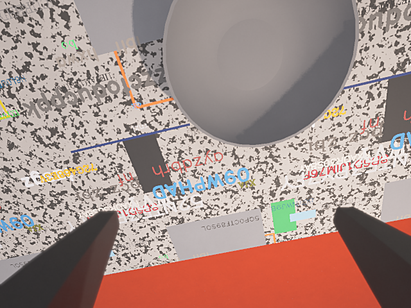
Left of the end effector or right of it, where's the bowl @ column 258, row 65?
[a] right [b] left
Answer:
a
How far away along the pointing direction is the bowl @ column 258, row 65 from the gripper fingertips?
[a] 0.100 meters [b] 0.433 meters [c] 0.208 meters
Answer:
c
